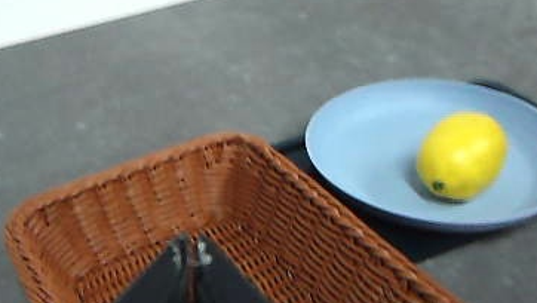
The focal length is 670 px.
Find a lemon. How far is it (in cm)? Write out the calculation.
Location: (462, 158)
Edge pixels: (428, 188), (496, 120)
Span in the image = sqrt((496 - 428)**2 + (188 - 120)**2) = 96 px
Real span ~ 7.3 cm
Depth = focal length * real span / span in the image = 670 * 7.3 / 96 = 50.9 cm
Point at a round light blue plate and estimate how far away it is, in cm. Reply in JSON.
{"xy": [365, 135], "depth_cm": 57.6}
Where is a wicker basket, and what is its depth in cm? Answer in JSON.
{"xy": [82, 239], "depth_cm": 46.6}
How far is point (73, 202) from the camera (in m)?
0.46
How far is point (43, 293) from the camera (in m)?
0.38
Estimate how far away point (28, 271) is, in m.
0.40
